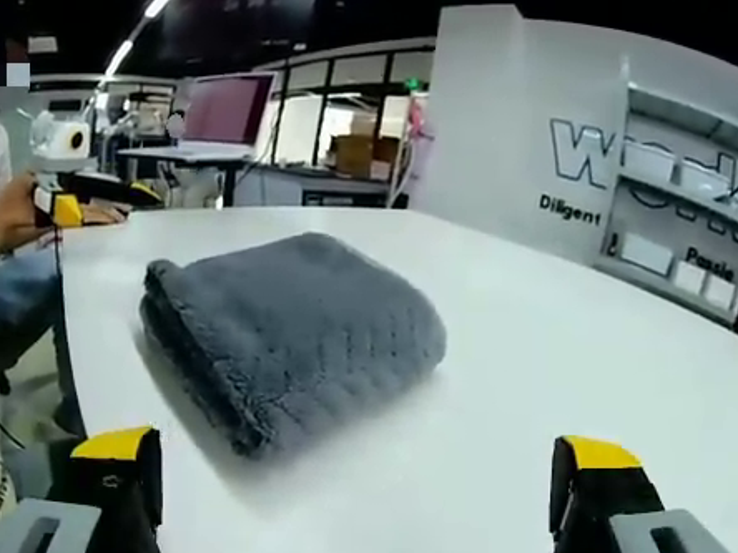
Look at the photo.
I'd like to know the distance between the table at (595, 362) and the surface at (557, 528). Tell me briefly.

It comes to 0.34 m.

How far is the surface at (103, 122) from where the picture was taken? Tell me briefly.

About 4.29 m.

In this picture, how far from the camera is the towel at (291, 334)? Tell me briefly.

0.18 m, roughly.

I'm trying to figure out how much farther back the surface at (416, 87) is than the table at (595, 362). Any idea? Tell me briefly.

The surface at (416, 87) is 3.23 m farther back.

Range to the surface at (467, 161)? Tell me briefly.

Looks like 2.73 m.

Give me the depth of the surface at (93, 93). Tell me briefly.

4.09 m from the camera.

